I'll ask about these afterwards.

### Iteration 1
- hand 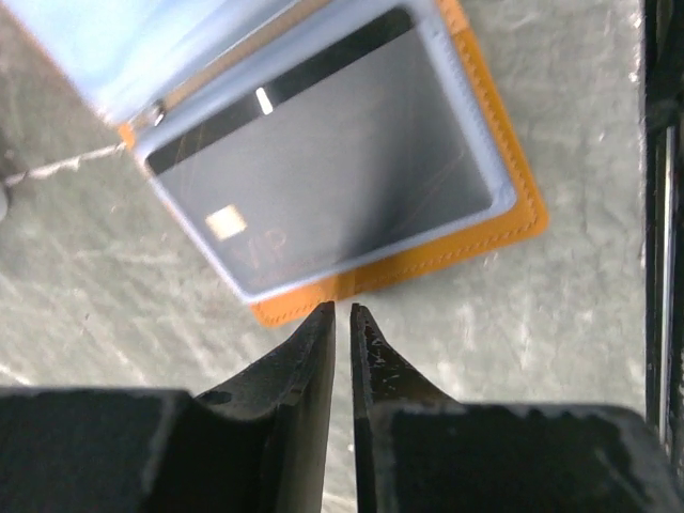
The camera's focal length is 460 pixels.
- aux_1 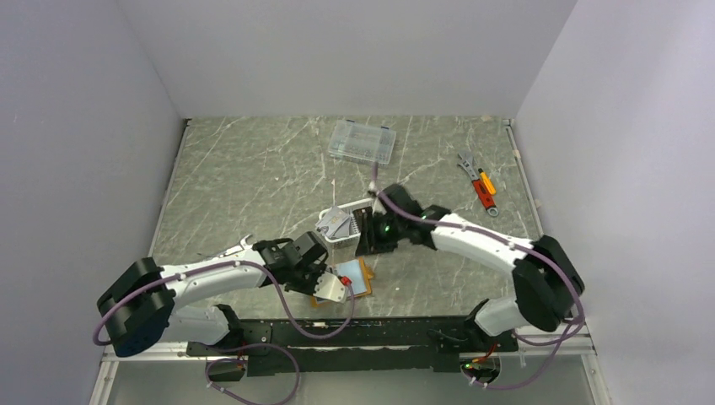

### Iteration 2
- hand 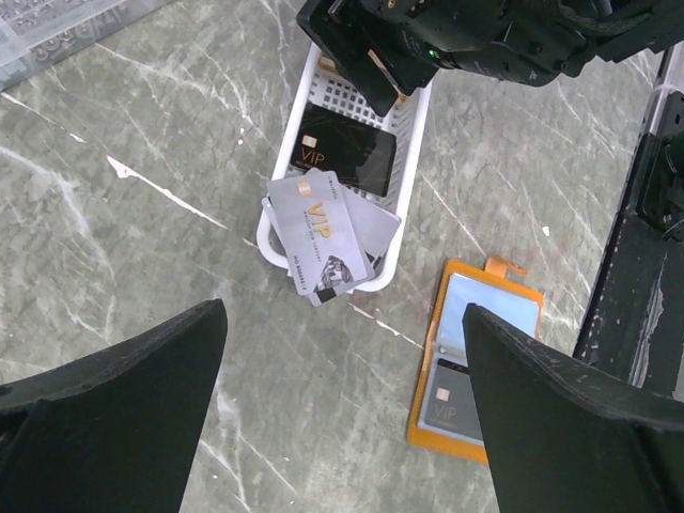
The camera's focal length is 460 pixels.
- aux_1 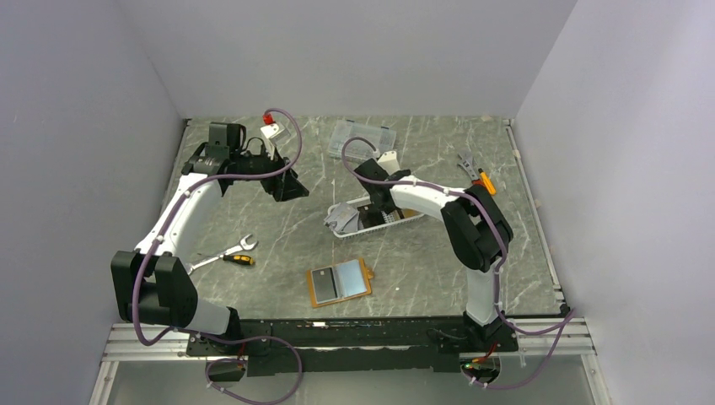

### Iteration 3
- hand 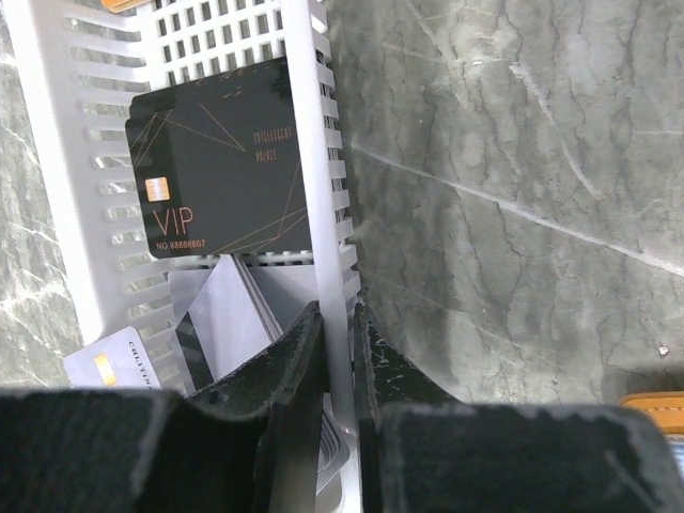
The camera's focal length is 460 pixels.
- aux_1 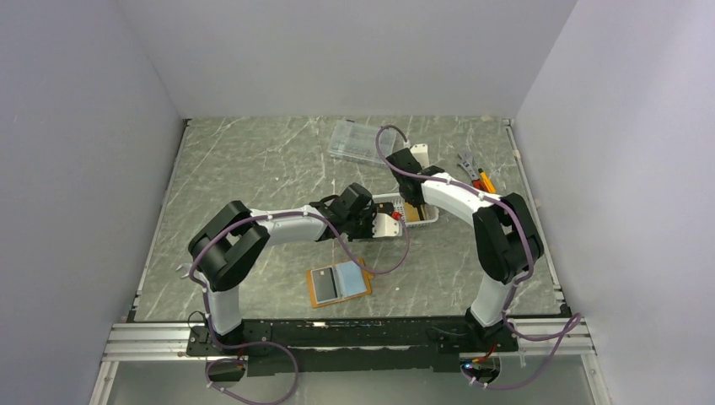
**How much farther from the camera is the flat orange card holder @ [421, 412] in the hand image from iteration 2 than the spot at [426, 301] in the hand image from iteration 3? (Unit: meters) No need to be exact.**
0.20 metres.

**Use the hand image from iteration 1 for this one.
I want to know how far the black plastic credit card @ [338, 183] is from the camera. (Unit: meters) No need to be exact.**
0.12 metres.

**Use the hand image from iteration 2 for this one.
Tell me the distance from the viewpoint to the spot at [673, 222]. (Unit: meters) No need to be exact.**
0.50 metres.

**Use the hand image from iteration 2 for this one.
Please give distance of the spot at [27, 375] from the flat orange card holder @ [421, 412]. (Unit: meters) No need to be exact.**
0.28 metres.

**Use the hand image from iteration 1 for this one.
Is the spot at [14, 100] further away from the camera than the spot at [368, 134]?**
Yes.

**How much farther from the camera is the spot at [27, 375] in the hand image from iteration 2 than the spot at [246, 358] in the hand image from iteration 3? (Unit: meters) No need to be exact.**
0.14 metres.

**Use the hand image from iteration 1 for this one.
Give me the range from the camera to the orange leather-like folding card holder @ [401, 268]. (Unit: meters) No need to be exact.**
0.14 metres.

